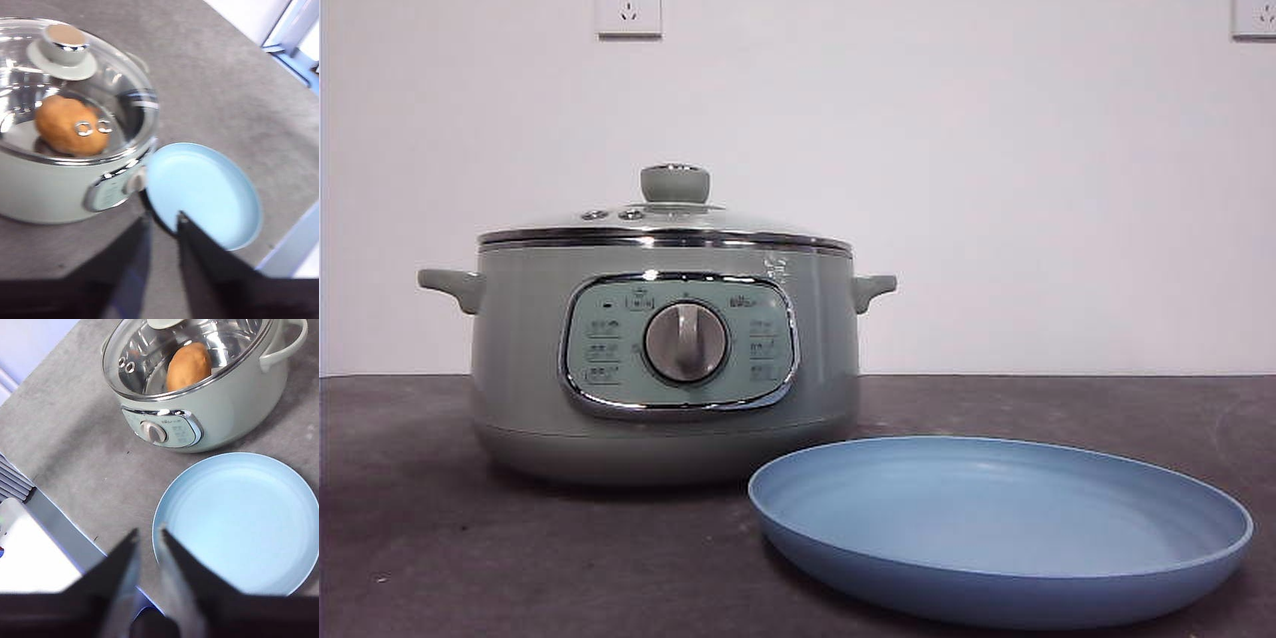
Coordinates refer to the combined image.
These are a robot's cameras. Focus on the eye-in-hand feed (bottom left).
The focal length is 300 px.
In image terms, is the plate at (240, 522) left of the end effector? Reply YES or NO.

NO

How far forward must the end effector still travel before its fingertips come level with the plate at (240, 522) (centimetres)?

Close to 21.6 centimetres.

